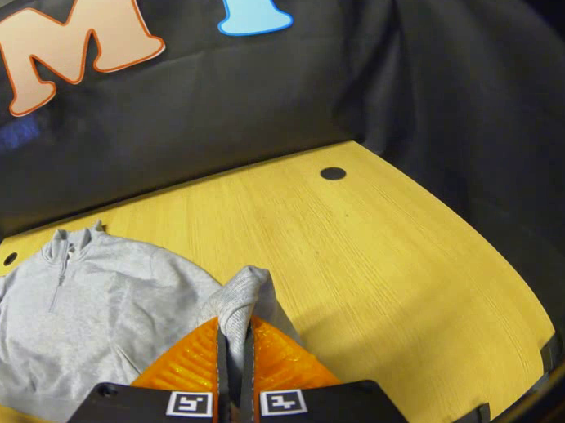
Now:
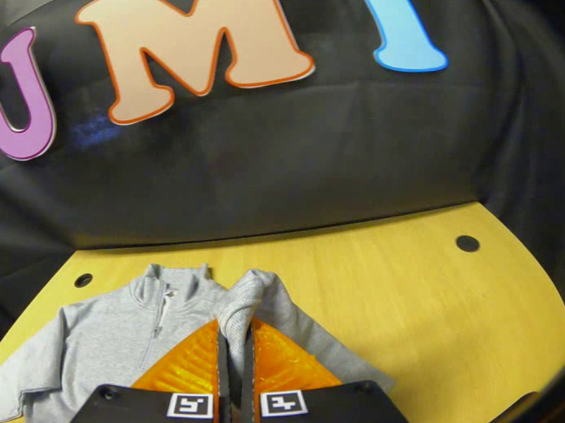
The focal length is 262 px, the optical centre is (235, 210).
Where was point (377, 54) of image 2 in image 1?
[221, 25]
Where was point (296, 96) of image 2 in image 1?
[153, 71]
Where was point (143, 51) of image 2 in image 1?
[31, 57]
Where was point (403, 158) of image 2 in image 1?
[254, 108]
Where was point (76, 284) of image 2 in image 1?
[5, 263]
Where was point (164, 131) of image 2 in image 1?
[55, 115]
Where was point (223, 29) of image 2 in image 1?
[90, 30]
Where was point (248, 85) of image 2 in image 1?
[111, 69]
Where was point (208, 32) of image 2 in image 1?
[79, 34]
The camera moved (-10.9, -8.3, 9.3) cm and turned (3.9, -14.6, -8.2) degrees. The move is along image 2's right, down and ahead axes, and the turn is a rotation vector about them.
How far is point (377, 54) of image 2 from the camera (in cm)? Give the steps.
Same point in image 1: (221, 25)
Lens distortion: too large to triangulate
Estimated depth ≈ 32.7 cm
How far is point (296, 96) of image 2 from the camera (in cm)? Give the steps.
Same point in image 1: (153, 71)
Lens distortion: too large to triangulate
Estimated depth ≈ 38.8 cm
